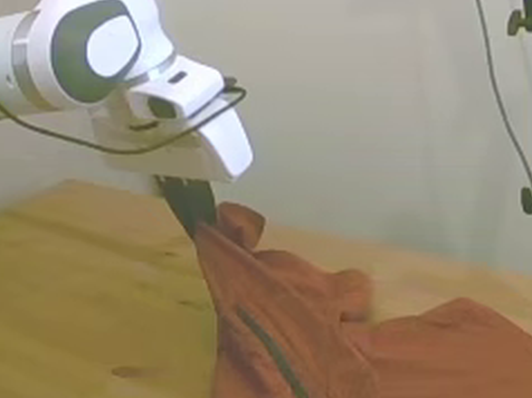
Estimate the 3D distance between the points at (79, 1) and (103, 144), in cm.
23.7
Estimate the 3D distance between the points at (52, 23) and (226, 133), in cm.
19.8
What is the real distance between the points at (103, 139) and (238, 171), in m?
0.188
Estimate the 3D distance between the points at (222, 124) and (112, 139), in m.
0.167
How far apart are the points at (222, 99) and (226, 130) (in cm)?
3.2
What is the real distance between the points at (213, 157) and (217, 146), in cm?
2.1
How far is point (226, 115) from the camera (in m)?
0.846
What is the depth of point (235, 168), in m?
0.845
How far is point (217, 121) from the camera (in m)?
0.838
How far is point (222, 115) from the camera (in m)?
0.843
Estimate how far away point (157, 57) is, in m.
0.853
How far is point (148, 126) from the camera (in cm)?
88.1
